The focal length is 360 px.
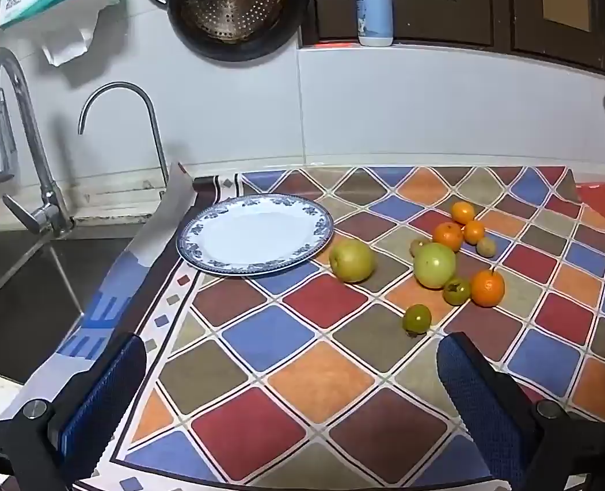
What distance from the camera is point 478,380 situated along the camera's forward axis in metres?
0.082

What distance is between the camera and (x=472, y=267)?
40.1 cm

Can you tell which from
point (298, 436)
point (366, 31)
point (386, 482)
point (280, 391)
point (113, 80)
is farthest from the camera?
point (113, 80)

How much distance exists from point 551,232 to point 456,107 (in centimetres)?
26.2

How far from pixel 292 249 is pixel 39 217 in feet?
1.554

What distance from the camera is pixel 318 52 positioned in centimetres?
50.2

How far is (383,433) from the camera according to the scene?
23.5 cm

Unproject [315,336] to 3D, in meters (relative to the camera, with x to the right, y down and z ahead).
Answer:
(0.013, 0.087, 0.330)

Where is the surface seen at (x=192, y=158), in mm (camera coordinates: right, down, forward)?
(-200, -159, 611)

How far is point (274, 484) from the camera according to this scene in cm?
20.4

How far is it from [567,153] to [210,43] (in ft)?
2.287

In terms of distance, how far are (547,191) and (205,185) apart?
639mm

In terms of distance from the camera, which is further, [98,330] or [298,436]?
[98,330]

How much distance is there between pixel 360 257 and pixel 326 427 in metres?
0.188

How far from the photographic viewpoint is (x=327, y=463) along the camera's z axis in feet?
0.715

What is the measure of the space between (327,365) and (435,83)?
475 mm

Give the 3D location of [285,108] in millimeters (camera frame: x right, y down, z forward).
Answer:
(-28, -227, 558)

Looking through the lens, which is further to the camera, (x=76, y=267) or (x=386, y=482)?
(x=76, y=267)

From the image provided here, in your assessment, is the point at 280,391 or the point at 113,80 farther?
the point at 113,80

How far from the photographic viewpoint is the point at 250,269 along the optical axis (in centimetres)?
41.0

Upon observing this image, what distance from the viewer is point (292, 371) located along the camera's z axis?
29.6 centimetres

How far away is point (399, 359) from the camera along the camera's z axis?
0.298 meters

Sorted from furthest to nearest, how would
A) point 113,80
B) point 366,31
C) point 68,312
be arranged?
1. point 113,80
2. point 366,31
3. point 68,312
